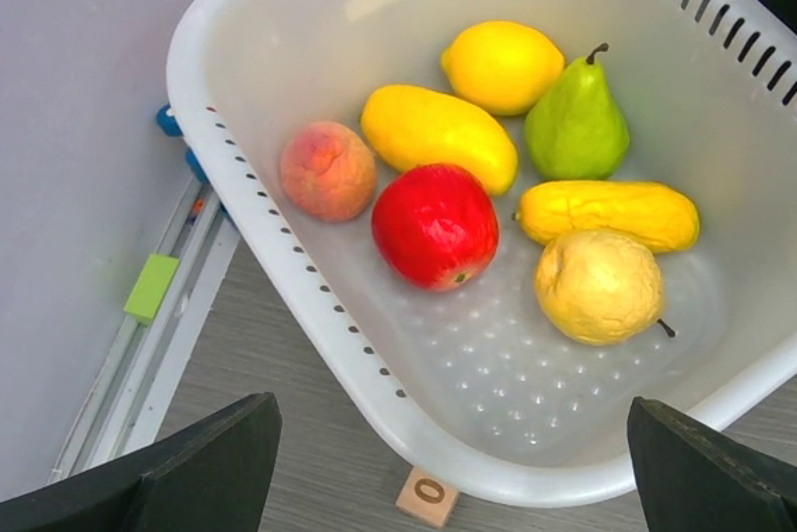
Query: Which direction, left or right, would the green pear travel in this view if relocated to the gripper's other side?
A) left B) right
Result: A)
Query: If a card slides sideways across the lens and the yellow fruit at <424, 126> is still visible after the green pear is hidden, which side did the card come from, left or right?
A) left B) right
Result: B)
